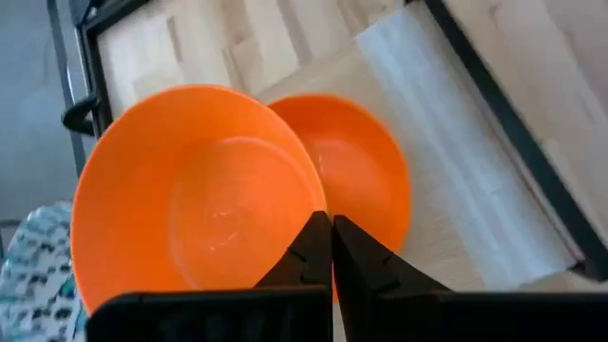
Query: Report the depth value at the point at x=201, y=41.
Result: 46.0 cm
Query: How far is the point at x=251, y=27 located from the point at x=150, y=288?
Result: 39.2 cm
Query: Does the point at x=13, y=195 sit beyond the 100 cm mark from the camera?
Result: yes
Query: In terms of distance from the camera, by what margin does the point at x=30, y=287 exceed the point at x=150, y=288?
Result: 8.4 cm
Query: Find the distance between the point at x=303, y=265 and the camera.
Result: 6.8 cm
